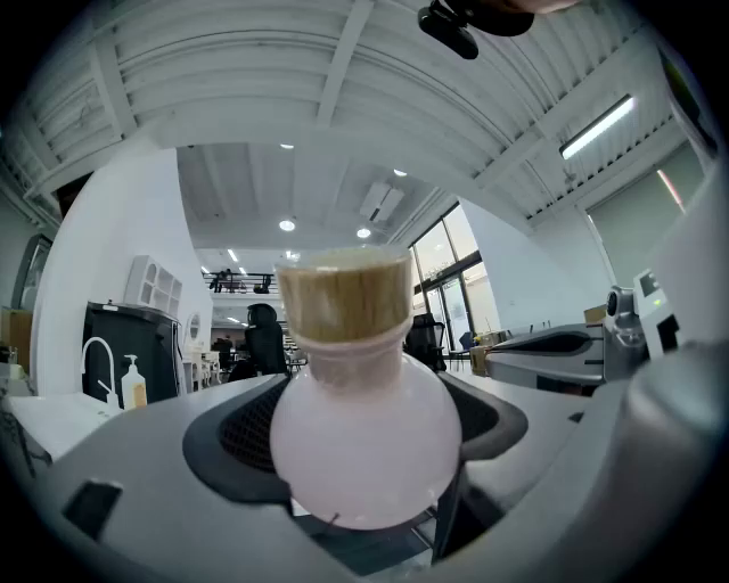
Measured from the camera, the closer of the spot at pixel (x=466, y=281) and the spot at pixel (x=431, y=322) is the spot at pixel (x=431, y=322).
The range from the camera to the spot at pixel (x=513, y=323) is 2.8 meters.
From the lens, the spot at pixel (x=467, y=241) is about 4.2 meters away.
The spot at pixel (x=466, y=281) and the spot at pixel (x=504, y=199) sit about 2.7 meters from each other.
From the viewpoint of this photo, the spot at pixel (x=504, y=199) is 1.9 meters away.
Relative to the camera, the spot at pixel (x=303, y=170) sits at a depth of 4.4 meters.
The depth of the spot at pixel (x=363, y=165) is 4.4 meters.
